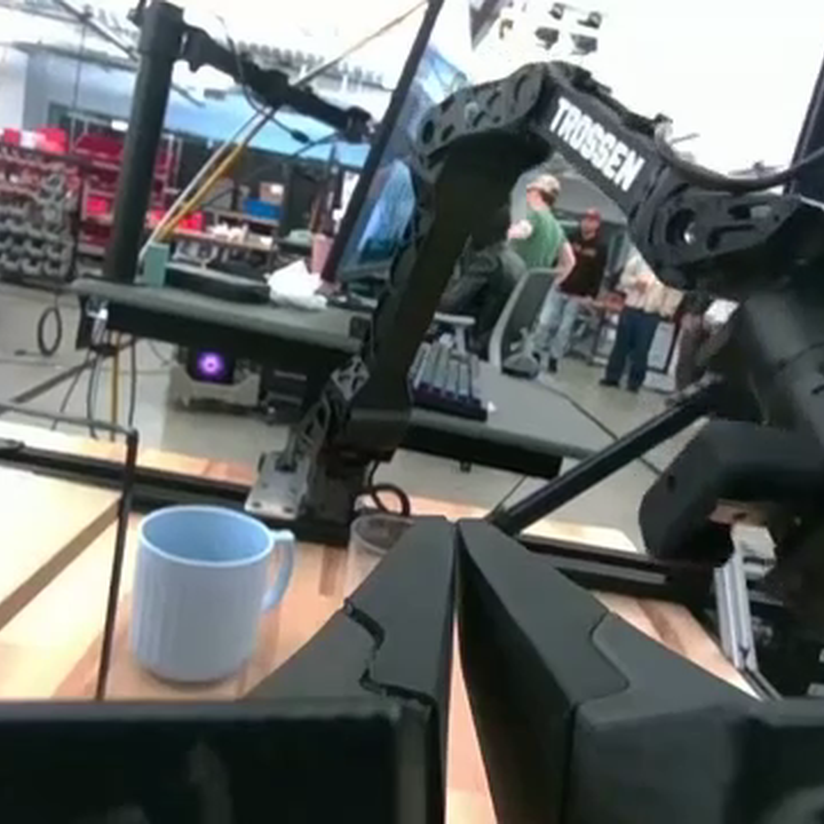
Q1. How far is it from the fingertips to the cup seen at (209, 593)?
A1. ~36.0 cm.

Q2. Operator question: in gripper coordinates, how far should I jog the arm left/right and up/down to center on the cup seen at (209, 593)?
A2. Left by 11.6 cm; down by 19.2 cm.

